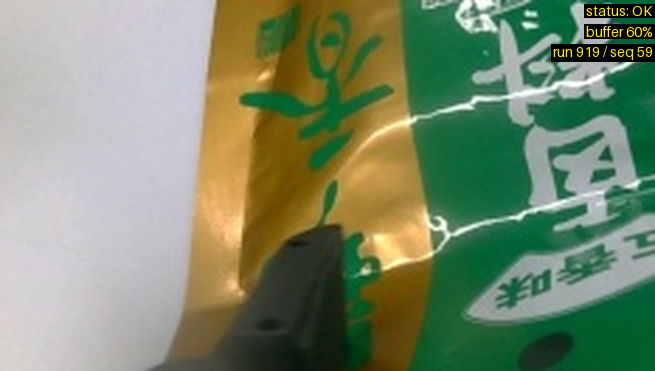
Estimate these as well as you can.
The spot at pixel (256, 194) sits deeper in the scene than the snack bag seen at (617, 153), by 4.7 cm.
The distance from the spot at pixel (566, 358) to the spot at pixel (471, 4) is 7.2 cm.
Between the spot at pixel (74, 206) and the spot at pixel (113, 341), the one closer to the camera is the spot at pixel (113, 341).
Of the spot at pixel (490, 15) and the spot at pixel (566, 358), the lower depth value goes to the spot at pixel (566, 358).
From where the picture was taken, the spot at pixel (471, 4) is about 11.8 cm away.
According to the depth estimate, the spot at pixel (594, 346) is 7.2 cm from the camera.
